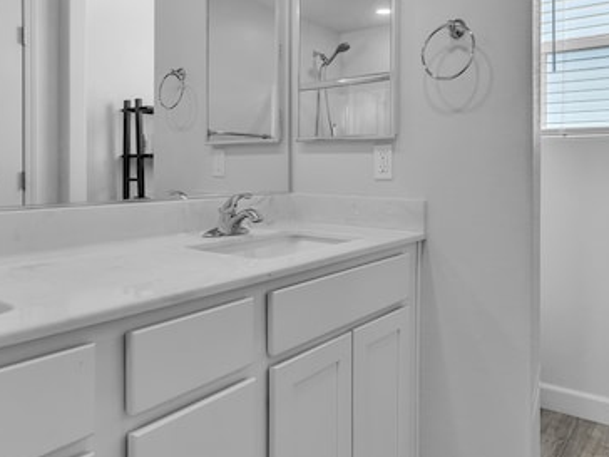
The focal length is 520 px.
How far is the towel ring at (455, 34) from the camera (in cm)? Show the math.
Edges: (449, 19), (449, 80)
Physical size ≈ 19.3 cm
Apparent size = 80 - 19 = 61 px
Depth = focal length * physical size / apparent size = 520 * 19.3 / 61 = 164.5 cm
